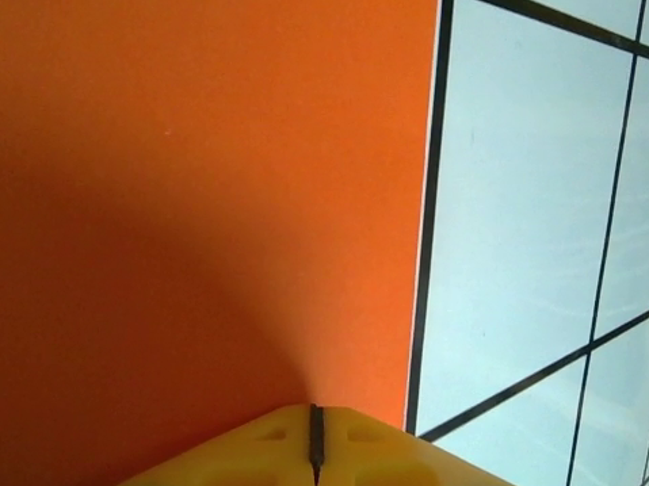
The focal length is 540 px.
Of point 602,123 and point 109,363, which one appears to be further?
point 602,123

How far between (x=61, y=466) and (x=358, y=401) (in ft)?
0.18

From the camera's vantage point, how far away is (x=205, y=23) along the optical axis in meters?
0.07

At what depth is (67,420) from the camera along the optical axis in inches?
2.55

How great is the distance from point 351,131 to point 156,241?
0.04 metres

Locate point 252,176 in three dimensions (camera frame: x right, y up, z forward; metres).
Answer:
(-0.010, 0.009, 0.076)

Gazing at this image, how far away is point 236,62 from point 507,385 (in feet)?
0.40

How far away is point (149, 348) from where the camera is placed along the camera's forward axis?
0.232 feet

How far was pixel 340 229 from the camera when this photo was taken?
91 mm

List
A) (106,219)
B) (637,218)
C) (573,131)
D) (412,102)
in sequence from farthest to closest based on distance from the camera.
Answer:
1. (637,218)
2. (573,131)
3. (412,102)
4. (106,219)

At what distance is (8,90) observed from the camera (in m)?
0.05

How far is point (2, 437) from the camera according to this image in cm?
6.0

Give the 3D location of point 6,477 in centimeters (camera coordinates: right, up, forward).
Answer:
(-3.7, -2.7, 6.1)

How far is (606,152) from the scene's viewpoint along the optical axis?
16.8 centimetres

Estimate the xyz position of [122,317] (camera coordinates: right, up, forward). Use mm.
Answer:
(-26, -9, 67)

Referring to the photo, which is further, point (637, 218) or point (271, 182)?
point (637, 218)

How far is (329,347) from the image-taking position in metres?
0.10

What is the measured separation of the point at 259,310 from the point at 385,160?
0.116 feet

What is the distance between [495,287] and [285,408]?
7.1 cm

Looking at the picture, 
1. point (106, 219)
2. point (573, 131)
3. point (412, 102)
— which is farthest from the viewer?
point (573, 131)

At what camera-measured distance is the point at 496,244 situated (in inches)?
5.25

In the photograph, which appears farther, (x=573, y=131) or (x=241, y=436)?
(x=573, y=131)
